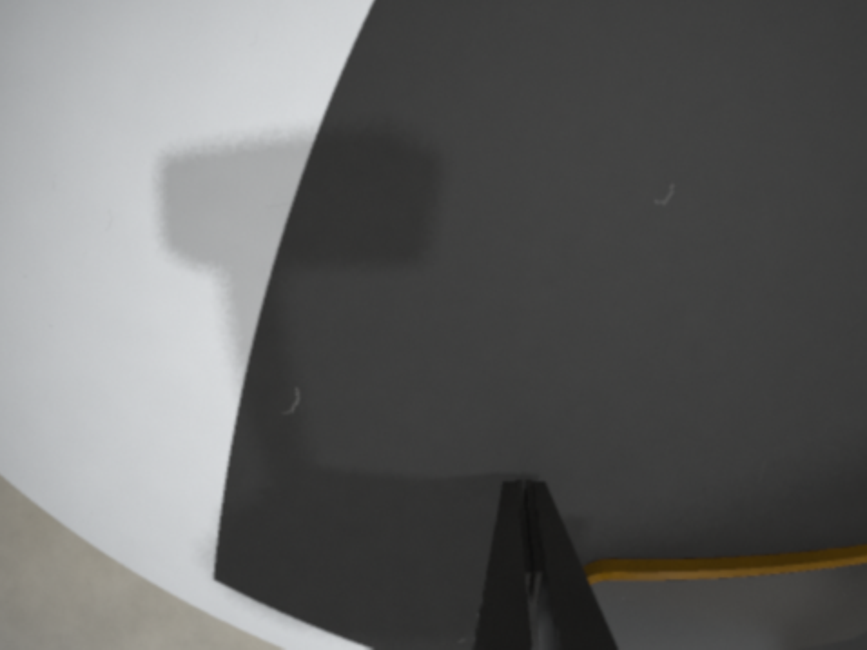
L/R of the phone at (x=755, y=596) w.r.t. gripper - right
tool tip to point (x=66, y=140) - 6.0 inches
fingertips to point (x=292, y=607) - 3.7 inches to the left / 3.8 inches down / 0.9 inches forward
